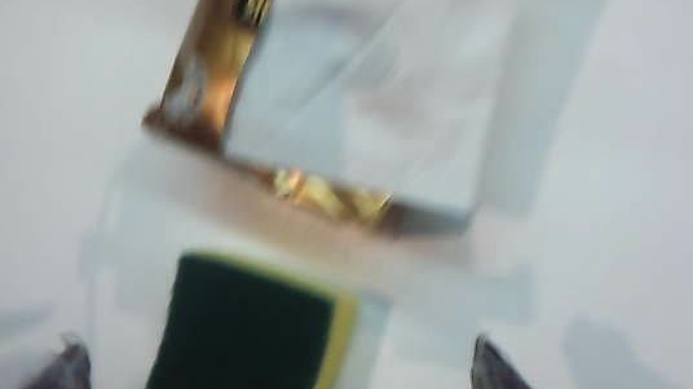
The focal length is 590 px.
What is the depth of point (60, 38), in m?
0.327
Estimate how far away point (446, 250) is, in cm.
23.1
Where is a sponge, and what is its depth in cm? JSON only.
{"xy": [255, 341], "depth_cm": 22.3}
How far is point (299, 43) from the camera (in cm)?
19.8
